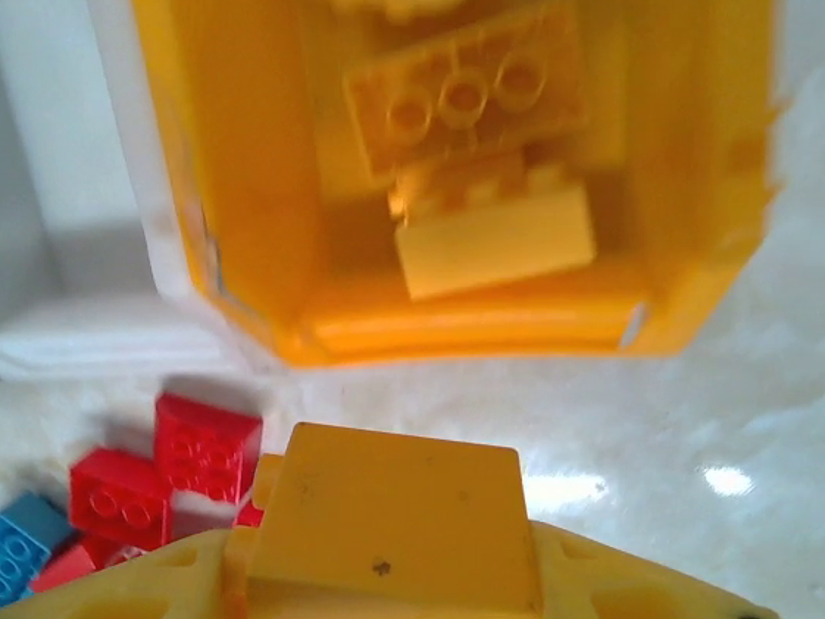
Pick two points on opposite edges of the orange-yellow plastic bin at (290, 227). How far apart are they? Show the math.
Actual size ≈ 12.1 cm
Opposite edges: (169, 173), (765, 173)
Apparent size = 765 - 169 = 596 px
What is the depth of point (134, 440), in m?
0.264
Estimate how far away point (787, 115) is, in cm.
16.5
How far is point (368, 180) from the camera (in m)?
0.196
